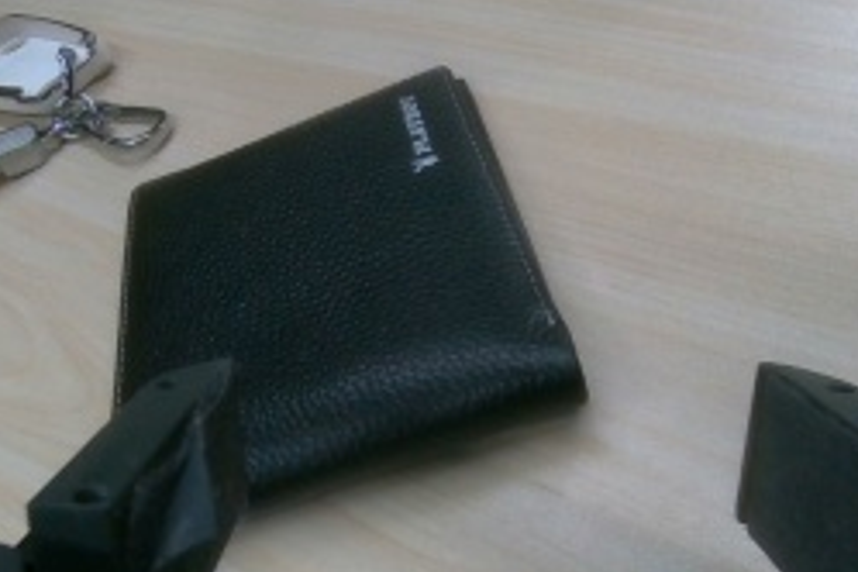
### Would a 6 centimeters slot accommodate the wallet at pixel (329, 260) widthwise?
no

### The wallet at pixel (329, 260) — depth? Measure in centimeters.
17.0 centimeters

